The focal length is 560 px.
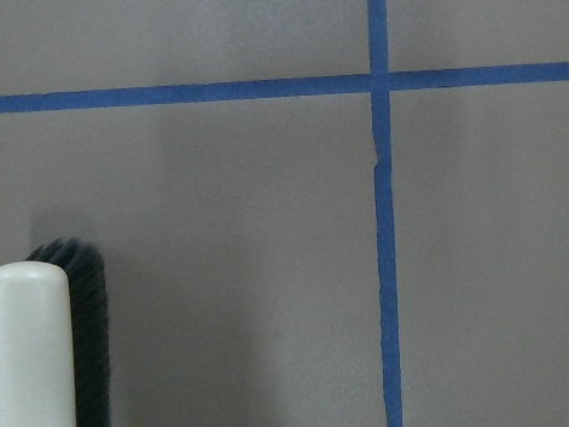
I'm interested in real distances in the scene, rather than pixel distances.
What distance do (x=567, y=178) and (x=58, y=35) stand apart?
293 mm

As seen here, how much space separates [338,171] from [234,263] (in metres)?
0.078

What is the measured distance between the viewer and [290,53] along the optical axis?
1.009ft

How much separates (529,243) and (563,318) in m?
0.045

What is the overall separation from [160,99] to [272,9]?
0.264ft

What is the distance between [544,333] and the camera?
0.311 m

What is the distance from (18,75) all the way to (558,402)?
0.354 meters

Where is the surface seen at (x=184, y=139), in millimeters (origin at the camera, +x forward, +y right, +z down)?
(313, -56, -42)

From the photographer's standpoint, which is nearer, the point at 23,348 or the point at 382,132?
the point at 23,348

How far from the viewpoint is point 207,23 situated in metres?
0.309

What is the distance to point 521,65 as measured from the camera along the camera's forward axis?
302 millimetres

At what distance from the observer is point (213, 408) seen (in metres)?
0.322

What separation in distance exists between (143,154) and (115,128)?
21 millimetres

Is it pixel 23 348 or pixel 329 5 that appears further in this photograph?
pixel 329 5

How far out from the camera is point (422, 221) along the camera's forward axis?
31.0 centimetres

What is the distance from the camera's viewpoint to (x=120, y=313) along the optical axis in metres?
0.321

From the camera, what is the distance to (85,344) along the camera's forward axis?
322 mm

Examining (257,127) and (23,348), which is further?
(257,127)

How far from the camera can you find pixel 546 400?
0.313 m

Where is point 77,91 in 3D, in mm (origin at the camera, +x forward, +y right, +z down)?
(314, -117, -69)

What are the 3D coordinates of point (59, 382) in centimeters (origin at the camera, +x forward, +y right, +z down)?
(27.7, -11.1, 8.4)

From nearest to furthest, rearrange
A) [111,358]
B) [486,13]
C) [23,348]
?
1. [23,348]
2. [486,13]
3. [111,358]

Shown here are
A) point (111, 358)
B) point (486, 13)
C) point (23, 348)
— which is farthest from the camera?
point (111, 358)
